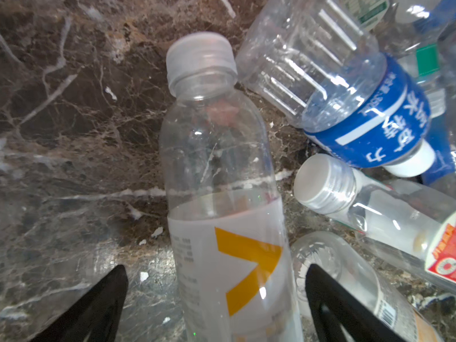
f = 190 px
For the blue-labelled bottle near (310, 59) to line up with the gripper, a person would need to move it in this view to the left.
compared to the blue-labelled bottle near (310, 59), the white-labelled bottle near (226, 220) is more to the left in this shot.
Along the image's vertical axis, the white-labelled bottle near (226, 220) is displaced from the blue-labelled bottle near (310, 59) in this direction: down.
